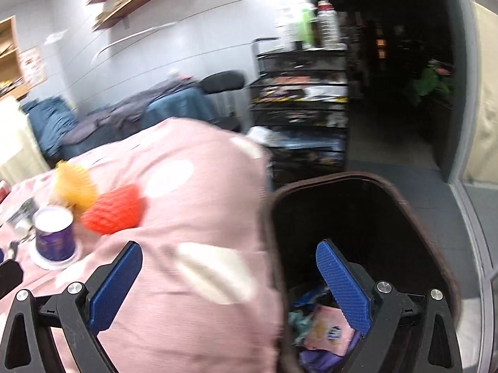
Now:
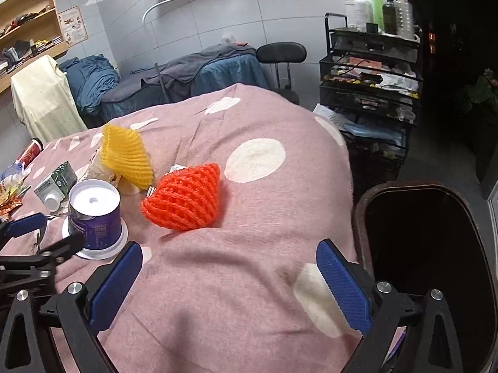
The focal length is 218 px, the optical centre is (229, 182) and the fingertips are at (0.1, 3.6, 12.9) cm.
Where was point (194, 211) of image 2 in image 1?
[117, 217]
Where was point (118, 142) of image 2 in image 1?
[68, 177]
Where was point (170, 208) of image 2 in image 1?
[100, 217]
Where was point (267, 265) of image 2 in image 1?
[156, 245]
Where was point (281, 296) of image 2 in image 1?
[165, 265]
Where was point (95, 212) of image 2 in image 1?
[52, 229]
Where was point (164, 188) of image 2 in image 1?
[96, 203]
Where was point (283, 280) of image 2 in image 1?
[166, 254]
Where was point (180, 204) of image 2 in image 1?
[107, 214]
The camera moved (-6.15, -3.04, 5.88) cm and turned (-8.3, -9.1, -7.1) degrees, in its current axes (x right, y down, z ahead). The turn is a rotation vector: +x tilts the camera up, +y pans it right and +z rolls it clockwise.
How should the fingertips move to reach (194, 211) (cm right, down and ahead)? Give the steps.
In image 1: (117, 217)
Lens distortion: too large to triangulate
Estimated depth: about 17.5 cm
Right of the camera = (x - centre x) * depth / focal length = (194 - 229) * 17.5 / 218 = -2.8 cm
Down from the camera = (y - centre y) * depth / focal length = (211 - 182) * 17.5 / 218 = 2.3 cm
Offset = (right, down, depth) - fingertips = (-2.8, 2.3, 17.5) - (0.1, 3.6, 12.9) = (-2.9, -1.3, 4.6) cm
Between the fingers? no
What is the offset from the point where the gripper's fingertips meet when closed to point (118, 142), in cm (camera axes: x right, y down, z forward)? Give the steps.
In image 1: (68, 177)
Lens distortion: too large to triangulate
Estimated depth: about 25.4 cm
Right of the camera: about -14.5 cm
Down from the camera: about -5.1 cm
Offset = (right, down, depth) - fingertips = (-14.5, -5.1, 25.4) - (0.1, 3.6, 12.9) = (-14.6, -8.7, 12.5) cm
Between the fingers? no
